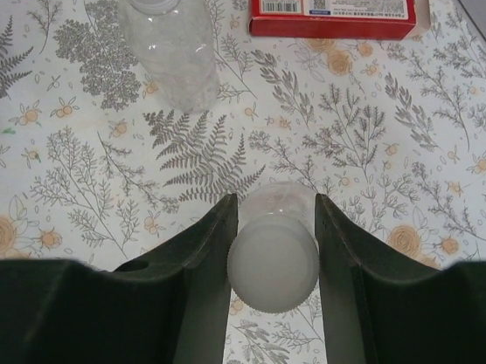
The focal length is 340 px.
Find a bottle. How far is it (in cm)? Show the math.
Location: (163, 14)
Opposite edges: (123, 33), (211, 22)
Size in the image = sqrt((211 - 123)^2 + (33 - 22)^2) = 89 px
Physical size ≈ 5.8 cm
Depth = focal length * physical size / size in the image = 340 * 5.8 / 89 = 22.2 cm
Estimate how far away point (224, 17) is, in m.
0.402
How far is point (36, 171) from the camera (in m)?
0.356
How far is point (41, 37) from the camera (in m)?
0.376
